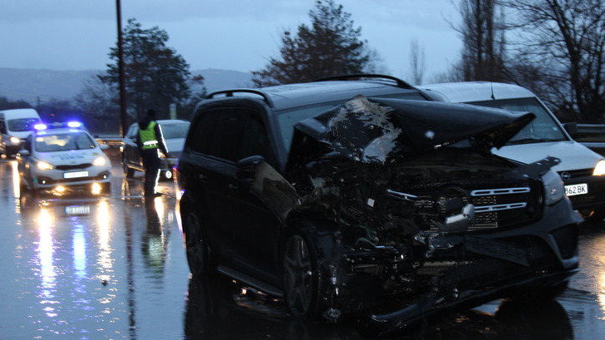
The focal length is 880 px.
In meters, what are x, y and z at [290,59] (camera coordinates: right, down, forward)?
(-0.43, -3.97, 31.65)

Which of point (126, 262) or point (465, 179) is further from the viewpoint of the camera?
point (126, 262)

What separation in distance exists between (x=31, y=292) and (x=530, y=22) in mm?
21038

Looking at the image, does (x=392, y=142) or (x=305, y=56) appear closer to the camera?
(x=392, y=142)

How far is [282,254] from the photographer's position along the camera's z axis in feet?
22.5

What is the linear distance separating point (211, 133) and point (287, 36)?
77.4ft

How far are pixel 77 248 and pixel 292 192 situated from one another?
17.7 ft

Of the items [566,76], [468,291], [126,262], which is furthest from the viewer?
[566,76]

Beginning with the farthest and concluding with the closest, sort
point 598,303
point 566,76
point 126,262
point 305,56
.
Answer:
point 305,56 > point 566,76 > point 126,262 > point 598,303

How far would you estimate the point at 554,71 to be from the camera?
26.6m

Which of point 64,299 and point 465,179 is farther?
point 64,299

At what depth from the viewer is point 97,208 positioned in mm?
16454

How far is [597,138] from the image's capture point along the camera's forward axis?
88.5 feet

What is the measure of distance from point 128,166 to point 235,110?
53.7 feet

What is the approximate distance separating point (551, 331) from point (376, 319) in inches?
54.1

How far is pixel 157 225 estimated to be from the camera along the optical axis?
13517 mm

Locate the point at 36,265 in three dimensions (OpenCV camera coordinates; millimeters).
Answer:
(-3017, 1086, 10025)

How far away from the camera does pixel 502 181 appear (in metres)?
6.39

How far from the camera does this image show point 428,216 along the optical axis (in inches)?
238

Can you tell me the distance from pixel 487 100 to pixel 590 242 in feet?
10.9

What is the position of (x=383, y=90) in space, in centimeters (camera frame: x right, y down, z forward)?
(74, -72, 801)

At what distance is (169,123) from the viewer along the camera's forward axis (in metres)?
24.4

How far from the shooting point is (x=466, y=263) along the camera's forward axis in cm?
599
